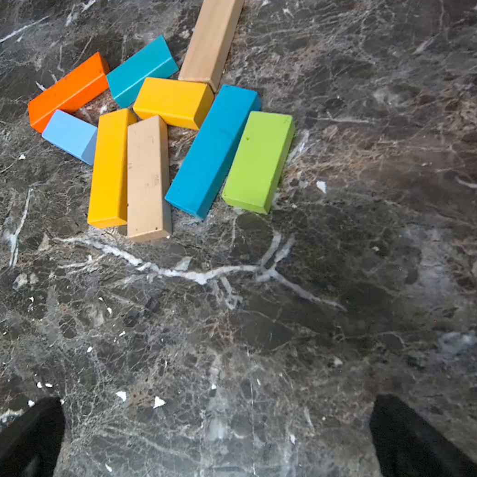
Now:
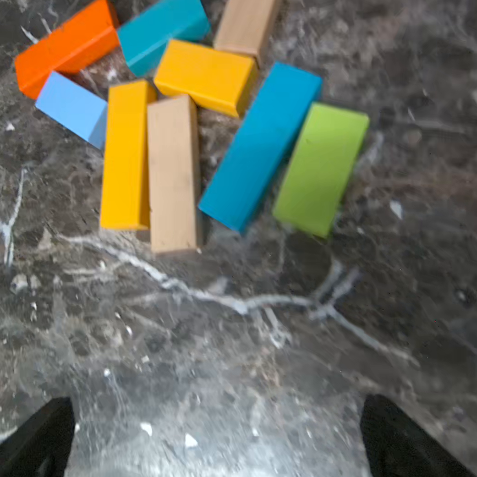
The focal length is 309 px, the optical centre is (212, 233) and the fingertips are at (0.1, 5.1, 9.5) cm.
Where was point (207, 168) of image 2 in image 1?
[174, 171]
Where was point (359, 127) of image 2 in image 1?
[285, 124]
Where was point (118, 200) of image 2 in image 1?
[102, 201]
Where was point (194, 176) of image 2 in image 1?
[163, 176]
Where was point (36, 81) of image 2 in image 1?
[43, 118]
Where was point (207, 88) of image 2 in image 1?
[172, 108]
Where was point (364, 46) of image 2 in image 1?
[292, 68]
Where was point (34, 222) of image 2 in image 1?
[36, 230]
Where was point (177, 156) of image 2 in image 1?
[149, 161]
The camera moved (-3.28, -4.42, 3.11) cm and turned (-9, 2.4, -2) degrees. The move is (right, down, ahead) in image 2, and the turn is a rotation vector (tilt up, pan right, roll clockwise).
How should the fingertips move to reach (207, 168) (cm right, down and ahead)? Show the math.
Match in image 1: (174, 171)
Lens distortion: small
Without the rotation = (174, 171) rotated by (9, -2.4, 2) degrees = (162, 116)
Disparity in y = 116 − 168 = -52 px
Pixels from centre = 116 − 233 = -117 px
Depth = (focal length × move down − pixels from centre × move ahead) ÷ disparity = (309 × (-4.42) − (-117) × 3.11) ÷ (-52) = (-1365.78 − (-363.87)) ÷ (-52) = -1001.91 ÷ (-52) = 19.3 cm
Right of the camera ≈ -0.3 cm
Down from the camera ≈ -3.8 cm
Offset = (right, down, depth) − fingertips = (-0.3, -3.8, 19.3) − (0.1, 5.1, 9.5) = (-0.4, -8.9, 9.8) cm
Between the fingers? no
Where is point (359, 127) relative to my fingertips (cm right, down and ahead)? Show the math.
Match in image 1: (285, 124)
Lens distortion: small
Without the rotation = (285, 124) rotated by (9, -2.4, 2) degrees = (281, 70)
Disparity in x = 281 − 359 = -78 px
Pixels from centre = 281 − 212 = 69 px
Depth = (focal length × move right − pixels from centre × move ahead) ÷ disparity = (309 × (-3.28) − 69 × 3.11) ÷ (-78) = (-1013.52 − 214.59) ÷ (-78) = -1228.11 ÷ (-78) = 15.7 cm
Right of the camera ≈ 7.4 cm
Down from the camera ≈ -5.0 cm
Offset = (right, down, depth) − fingertips = (7.4, -5.0, 15.7) − (0.1, 5.1, 9.5) = (7.3, -10.1, 6.2) cm
Between the fingers? no
